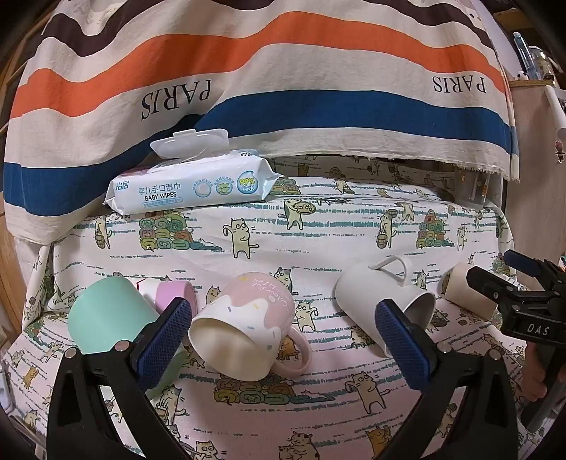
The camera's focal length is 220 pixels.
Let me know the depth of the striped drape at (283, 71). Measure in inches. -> About 9.6 inches from the camera.
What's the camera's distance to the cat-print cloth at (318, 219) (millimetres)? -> About 266 millimetres.
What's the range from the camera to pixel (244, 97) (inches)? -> 10.0 inches, roughly.
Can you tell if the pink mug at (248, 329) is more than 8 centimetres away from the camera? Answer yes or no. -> Yes.
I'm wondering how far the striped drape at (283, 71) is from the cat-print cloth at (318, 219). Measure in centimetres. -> They're about 21.9 centimetres apart.
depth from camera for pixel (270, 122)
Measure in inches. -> Around 11.5 inches.
